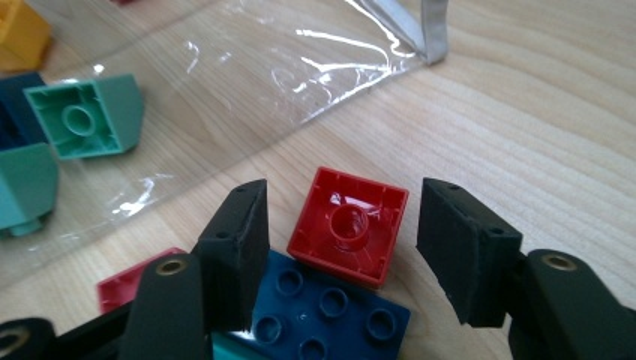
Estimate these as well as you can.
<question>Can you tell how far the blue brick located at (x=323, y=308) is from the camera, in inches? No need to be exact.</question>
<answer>4</answer>
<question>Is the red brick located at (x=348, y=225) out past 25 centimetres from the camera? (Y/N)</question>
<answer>N</answer>
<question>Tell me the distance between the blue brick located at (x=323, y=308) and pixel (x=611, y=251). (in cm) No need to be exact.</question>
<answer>10</answer>
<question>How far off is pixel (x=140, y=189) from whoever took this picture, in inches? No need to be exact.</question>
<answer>6</answer>
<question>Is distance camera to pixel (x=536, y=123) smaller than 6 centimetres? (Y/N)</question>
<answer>N</answer>
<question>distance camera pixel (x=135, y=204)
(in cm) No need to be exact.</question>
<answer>14</answer>
